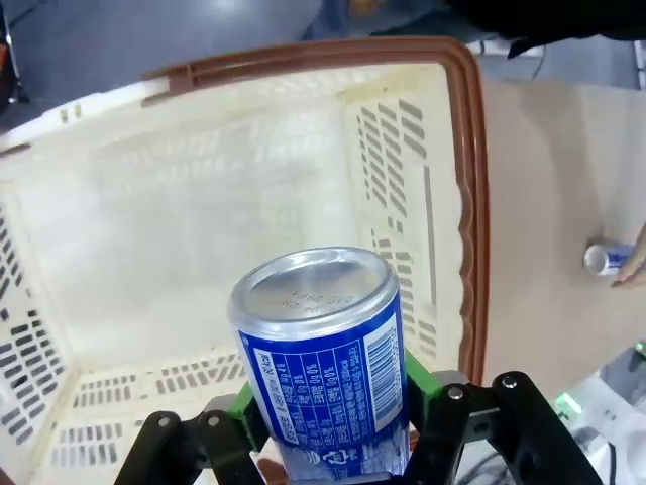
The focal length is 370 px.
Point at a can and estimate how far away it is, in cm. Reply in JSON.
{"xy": [323, 354], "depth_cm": 9.2}
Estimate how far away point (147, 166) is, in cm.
31.6
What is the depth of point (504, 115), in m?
0.392
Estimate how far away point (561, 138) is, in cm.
42.3
